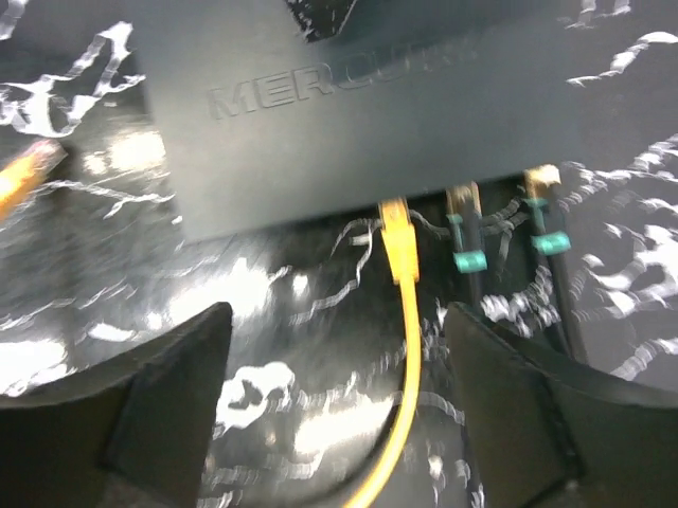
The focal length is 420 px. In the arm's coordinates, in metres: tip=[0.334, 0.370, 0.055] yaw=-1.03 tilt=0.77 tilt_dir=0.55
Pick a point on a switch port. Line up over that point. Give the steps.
Switch port: pixel (390, 192)
Spot straight below the gripper: (340, 290)
Offset right in the picture ≈ 0.020 m
Offset up in the picture ≈ 0.043 m
Picture right, in the arm's axes = (cos(yaw), sin(yaw)) = (cos(-1.03), sin(-1.03)) = (0.515, -0.857)
Picture up, in the arm's axes = (-sin(yaw), cos(yaw)) = (0.857, 0.515)
Move = offset right · picture right + offset up · picture up = 0.020 · (0.515, -0.857) + 0.043 · (0.857, 0.515) = (0.047, 0.005) m
Goal = tip + move = (0.334, 0.370) + (0.047, 0.005) = (0.381, 0.375) m
Distance to move = √(0.047² + 0.005²) = 0.047 m
Lined up before the move (within 0.02 m)? 0.047 ≥ 0.02, so no
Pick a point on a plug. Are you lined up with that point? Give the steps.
Plug: pixel (395, 228)
Spot straight below the gripper: (340, 290)
Offset right in the picture ≈ 0.023 m
Offset up in the picture ≈ 0.029 m
Picture right, in the arm's axes = (cos(yaw), sin(yaw)) = (cos(-1.03), sin(-1.03)) = (0.515, -0.857)
Picture up, in the arm's axes = (-sin(yaw), cos(yaw)) = (0.857, 0.515)
Move = offset right · picture right + offset up · picture up = 0.023 · (0.515, -0.857) + 0.029 · (0.857, 0.515) = (0.037, -0.005) m
Goal = tip + move = (0.334, 0.370) + (0.037, -0.005) = (0.371, 0.365) m
Distance to move = √(0.037² + (-0.005)²) = 0.037 m
Lined up (within 0.02 m)? 0.037 ≥ 0.02, so no
